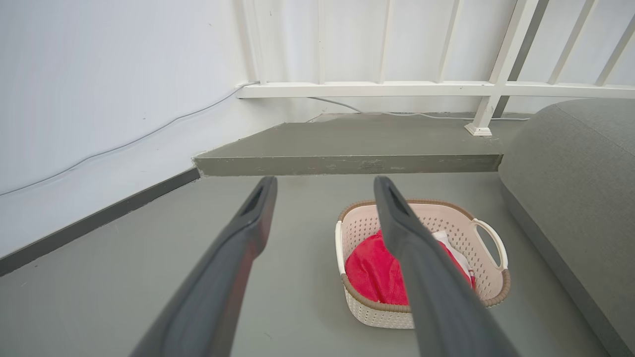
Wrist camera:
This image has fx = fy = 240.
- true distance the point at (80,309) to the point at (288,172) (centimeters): 61
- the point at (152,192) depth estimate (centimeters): 74
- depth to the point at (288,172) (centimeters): 83
